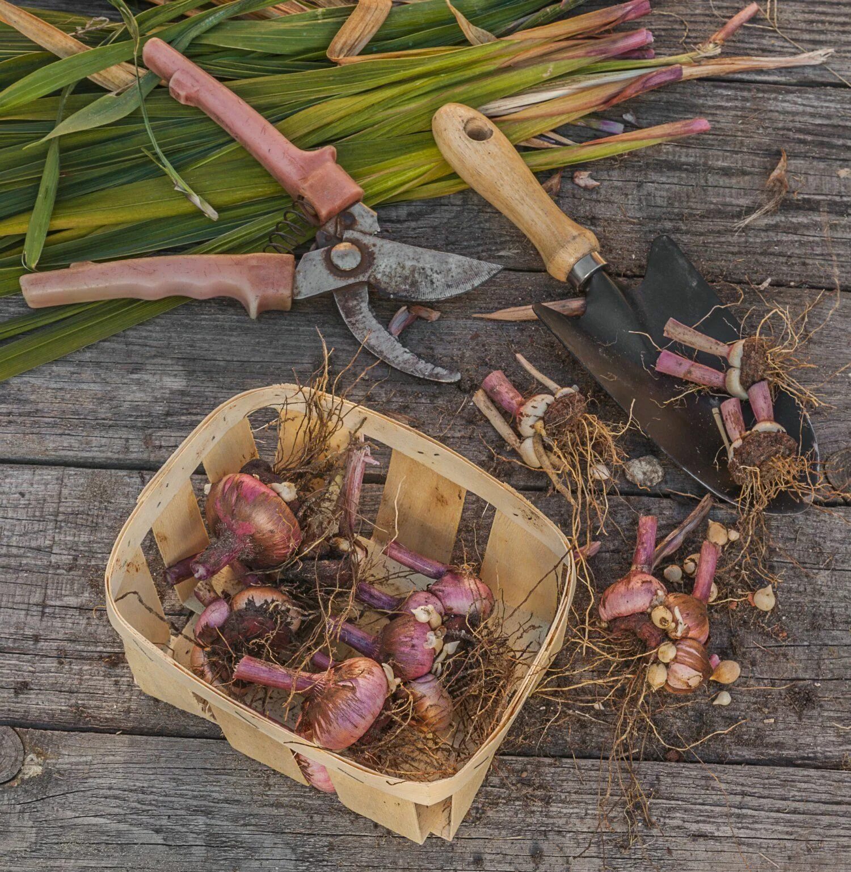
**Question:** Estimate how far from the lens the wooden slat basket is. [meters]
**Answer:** 0.577 m.

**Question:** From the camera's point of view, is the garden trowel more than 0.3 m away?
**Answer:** Yes.

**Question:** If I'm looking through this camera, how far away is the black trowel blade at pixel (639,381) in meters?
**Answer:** 0.606 m.

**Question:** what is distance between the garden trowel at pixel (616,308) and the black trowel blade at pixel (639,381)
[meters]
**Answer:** 0.038 m.

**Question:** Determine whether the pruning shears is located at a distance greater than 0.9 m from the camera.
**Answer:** No.

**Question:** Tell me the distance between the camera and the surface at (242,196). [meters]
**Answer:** 0.610 m.

